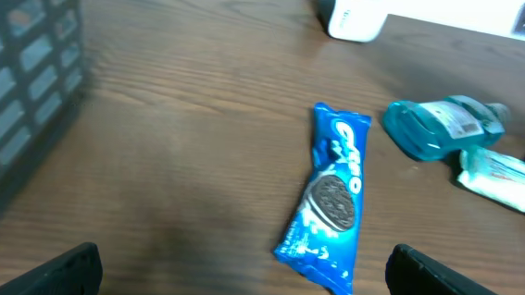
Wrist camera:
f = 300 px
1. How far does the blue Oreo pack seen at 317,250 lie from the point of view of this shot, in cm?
21.2 cm
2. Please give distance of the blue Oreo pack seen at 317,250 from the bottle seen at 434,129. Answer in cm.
20.8 cm
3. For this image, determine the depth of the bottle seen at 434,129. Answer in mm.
317 mm
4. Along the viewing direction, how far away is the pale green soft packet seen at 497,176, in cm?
30.3 cm
